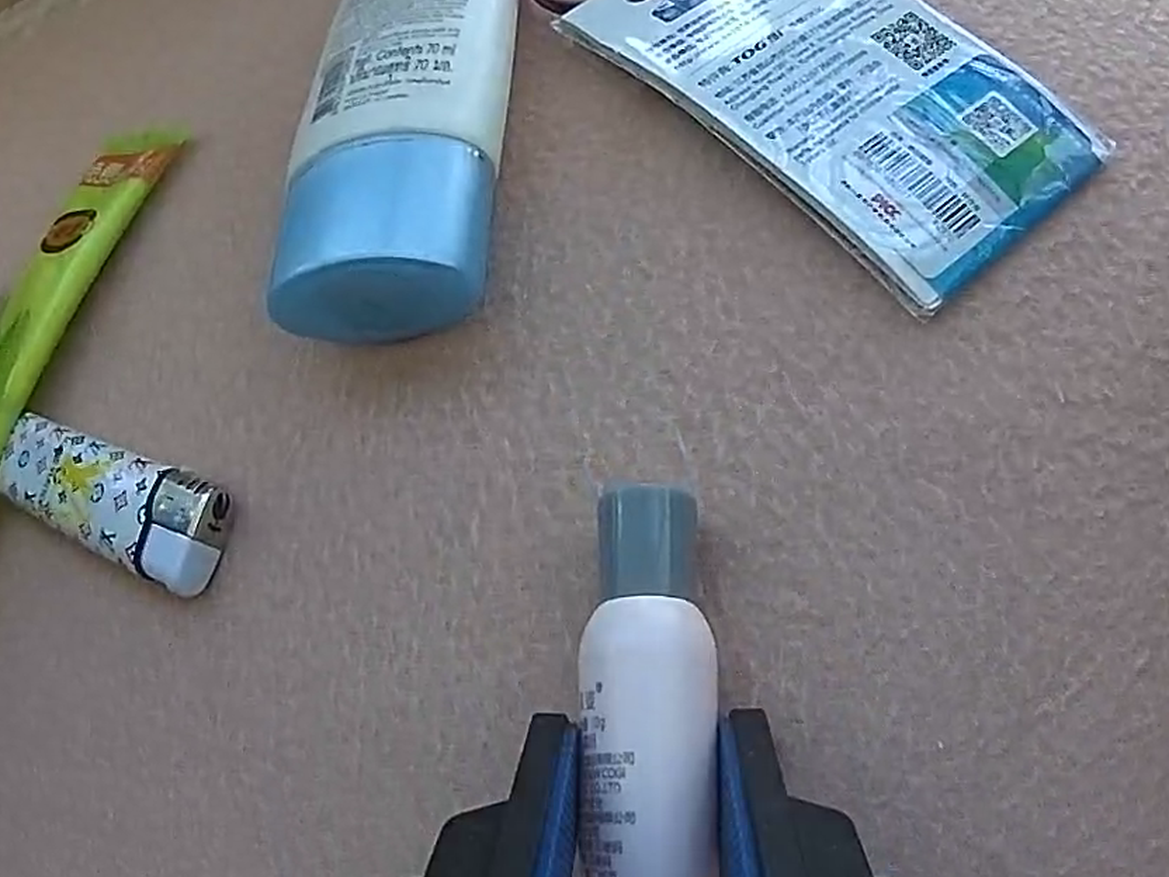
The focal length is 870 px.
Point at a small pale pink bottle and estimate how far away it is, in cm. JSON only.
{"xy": [649, 652], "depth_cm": 11.3}
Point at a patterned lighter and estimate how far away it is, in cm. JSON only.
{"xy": [115, 505], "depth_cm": 15.7}
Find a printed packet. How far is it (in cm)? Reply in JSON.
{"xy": [839, 90], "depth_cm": 14.8}
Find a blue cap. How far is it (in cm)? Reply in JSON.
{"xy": [381, 232], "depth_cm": 13.9}
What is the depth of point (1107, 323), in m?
0.131
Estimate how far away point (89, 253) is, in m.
0.186
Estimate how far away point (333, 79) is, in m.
0.155
